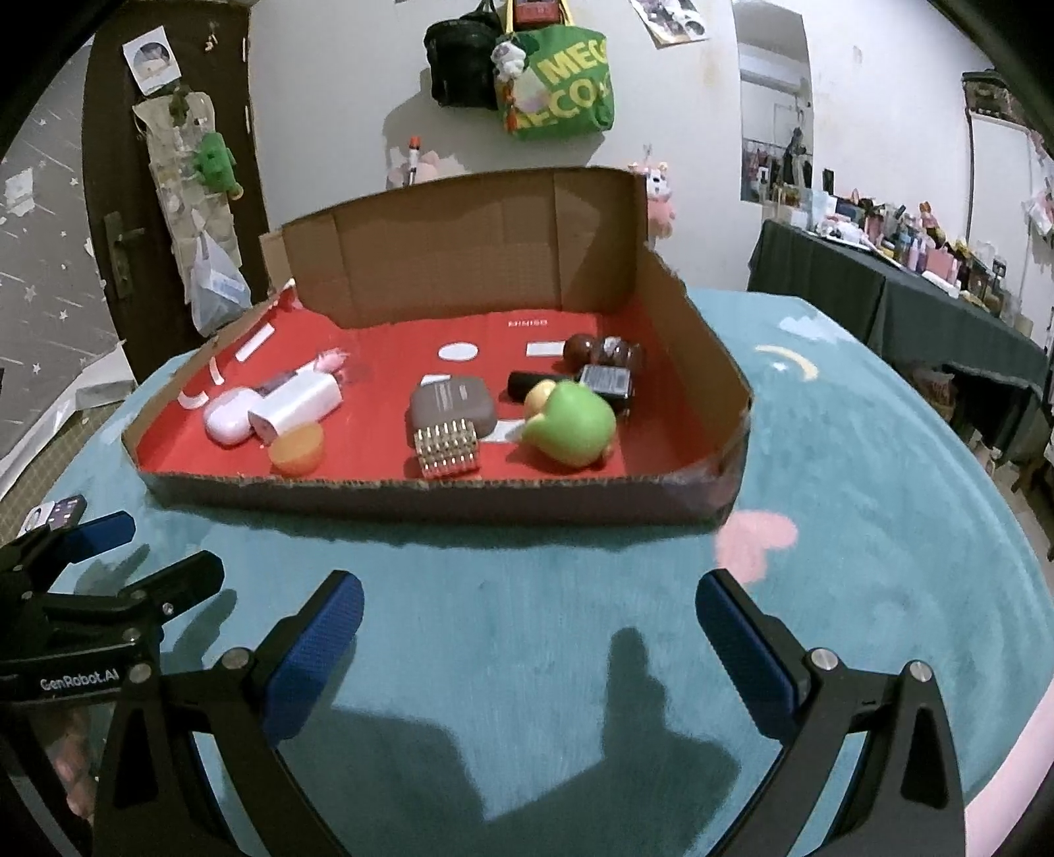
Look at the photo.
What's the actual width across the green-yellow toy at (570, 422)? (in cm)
Approximately 4 centimetres.
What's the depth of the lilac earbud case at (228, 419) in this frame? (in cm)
Approximately 23 centimetres.
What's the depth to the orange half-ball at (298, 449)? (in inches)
Approximately 8 inches.
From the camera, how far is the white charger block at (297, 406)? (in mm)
Approximately 232 millimetres.
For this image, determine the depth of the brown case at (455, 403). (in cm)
Approximately 22 centimetres.
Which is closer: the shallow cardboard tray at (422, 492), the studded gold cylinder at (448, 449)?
The shallow cardboard tray.
